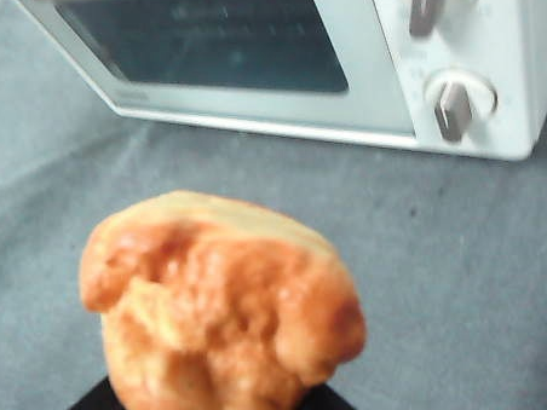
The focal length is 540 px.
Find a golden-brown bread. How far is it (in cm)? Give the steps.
Position in the image: (217, 333)
Edges: (83, 250), (309, 387)
Apparent size = √((309 - 83)² + (387 - 250)²) = 264 px
Physical size ≈ 4.3 cm
Depth = focal length · physical size / apparent size = 540 · 4.3 / 264 = 8.8 cm
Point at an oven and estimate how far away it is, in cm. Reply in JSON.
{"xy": [295, 44], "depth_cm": 32.9}
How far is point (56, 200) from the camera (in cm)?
55.9
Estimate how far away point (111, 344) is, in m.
0.09
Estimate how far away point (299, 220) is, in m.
0.40
